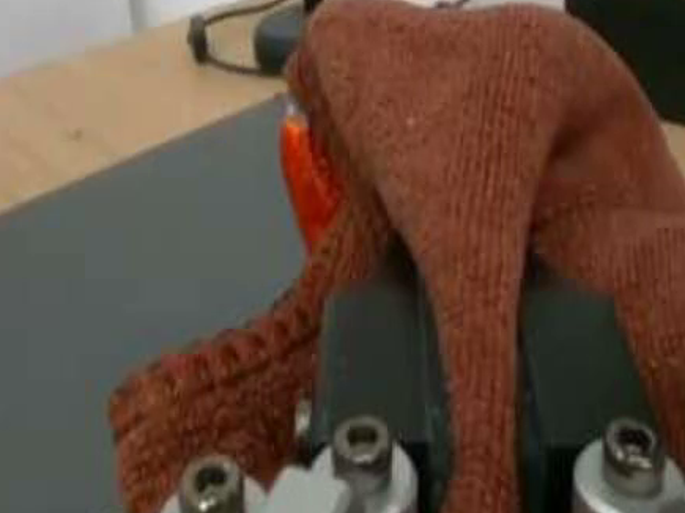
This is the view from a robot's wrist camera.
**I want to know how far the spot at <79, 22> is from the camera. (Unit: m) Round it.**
1.18 metres or so.

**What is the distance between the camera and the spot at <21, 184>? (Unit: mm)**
Close to 587 millimetres.

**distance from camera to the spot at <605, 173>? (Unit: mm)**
The camera is 143 millimetres from the spot at <605, 173>.

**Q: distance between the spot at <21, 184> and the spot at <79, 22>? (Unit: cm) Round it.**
About 65 centimetres, straight-line.

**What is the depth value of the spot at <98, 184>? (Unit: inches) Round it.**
Somewhere near 22 inches.

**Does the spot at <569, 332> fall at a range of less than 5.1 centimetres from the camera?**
nope

